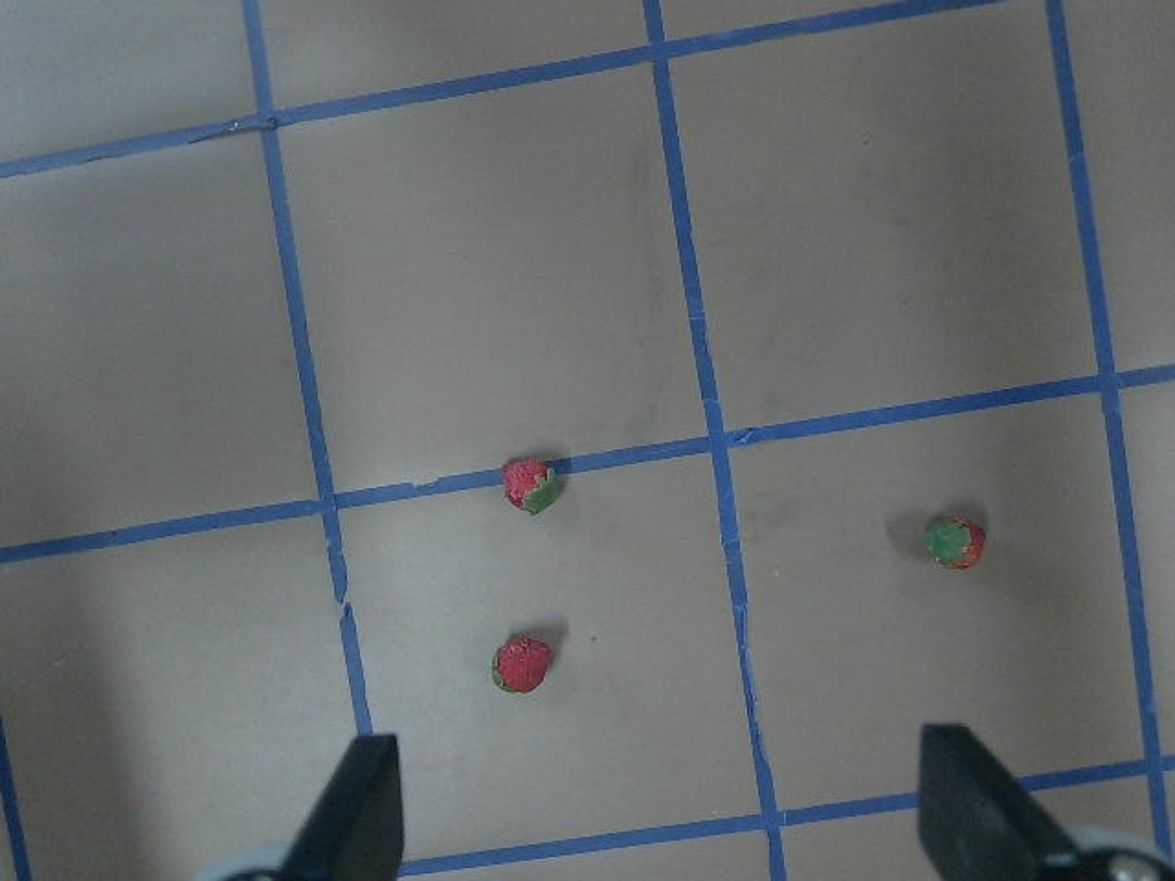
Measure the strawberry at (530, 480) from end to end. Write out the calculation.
Physical size ≈ 3.2 cm
Edges: (527, 460), (535, 513)
Size in the image = sqrt((535 - 527)^2 + (513 - 460)^2) = 54 px
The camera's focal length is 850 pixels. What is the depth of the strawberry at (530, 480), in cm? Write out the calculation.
Distance = focal length * physical size / size in the image = 850 * 3.2 / 54 = 50.4 cm
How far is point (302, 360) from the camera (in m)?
0.527
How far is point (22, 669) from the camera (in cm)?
54.0
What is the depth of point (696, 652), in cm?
52.7
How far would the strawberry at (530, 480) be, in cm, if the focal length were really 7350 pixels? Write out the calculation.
Distance = focal length * physical size / size in the image = 7350 * 3.2 / 54 = 435.6 cm
